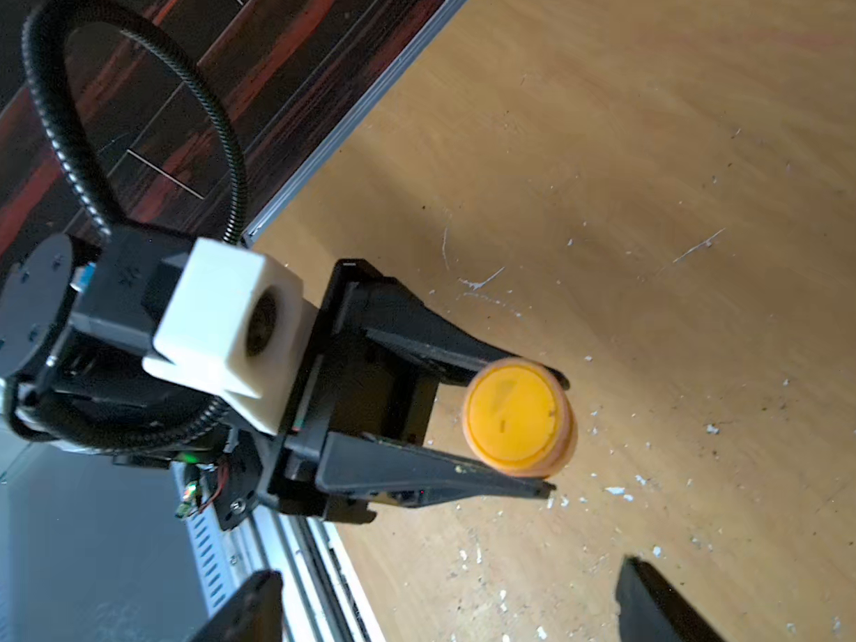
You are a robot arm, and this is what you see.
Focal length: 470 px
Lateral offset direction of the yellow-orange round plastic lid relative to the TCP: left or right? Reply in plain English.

To reach the yellow-orange round plastic lid, the hand has to go right.

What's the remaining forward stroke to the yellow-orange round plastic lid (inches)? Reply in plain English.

The along-axis distance from the fingertips to the yellow-orange round plastic lid works out to 2.3 inches.

